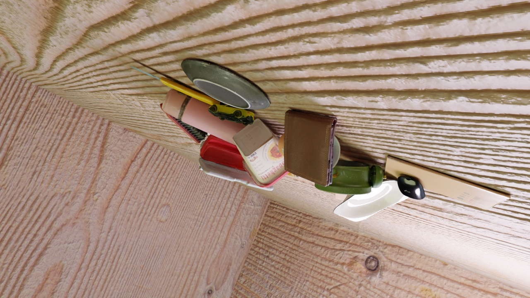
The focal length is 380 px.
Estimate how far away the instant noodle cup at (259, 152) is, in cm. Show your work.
Edges: (248, 124), (274, 183)
True span across the line of sight ≈ 14.6 cm
Span in the image = √((274 − 248)² + (183 − 124)²) = 64 px
Depth = focal length × true span / span in the image = 380 × 14.6 / 64 = 86.7 cm
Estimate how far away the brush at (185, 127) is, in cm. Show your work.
Edges: (166, 114), (207, 134)
True span across the line of sight ≈ 12.3 cm
Span in the image = √((207 − 166)² + (134 − 114)²) = 46 px
Depth = focal length × true span / span in the image = 380 × 12.3 / 46 = 101.6 cm
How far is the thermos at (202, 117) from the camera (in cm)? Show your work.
Edges: (164, 99), (238, 132)
True span across the line of sight ≈ 19.4 cm
Span in the image = √((238 − 164)² + (132 − 99)²) = 81 px
Depth = focal length × true span / span in the image = 380 × 19.4 / 81 = 91.0 cm
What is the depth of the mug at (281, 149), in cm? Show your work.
Edges: (279, 137), (340, 154)
True span across the line of sight ≈ 12.7 cm
Span in the image = √((340 − 279)² + (154 − 137)²) = 63 px
Depth = focal length × true span / span in the image = 380 × 12.7 / 63 = 76.6 cm
